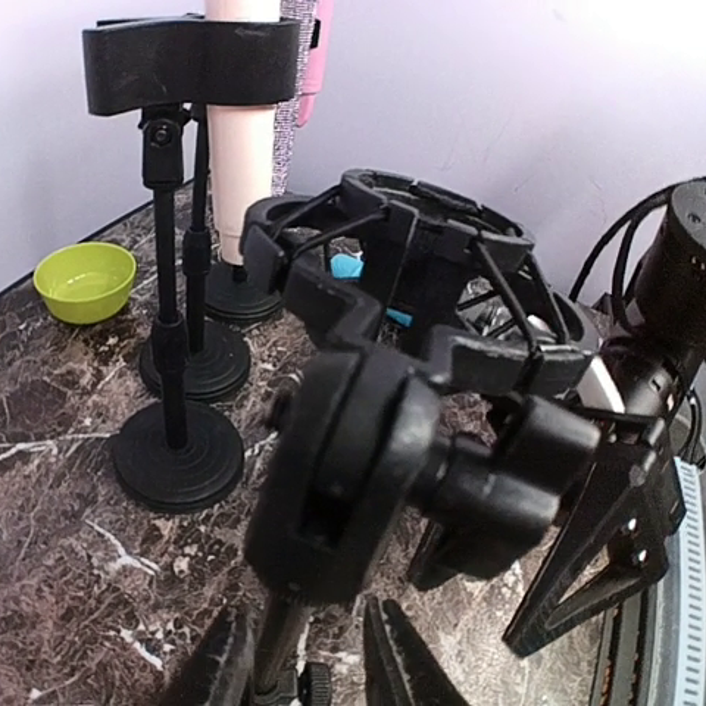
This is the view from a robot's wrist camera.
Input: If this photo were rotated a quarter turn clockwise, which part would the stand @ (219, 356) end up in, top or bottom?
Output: top
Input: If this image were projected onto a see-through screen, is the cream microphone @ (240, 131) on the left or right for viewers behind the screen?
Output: right
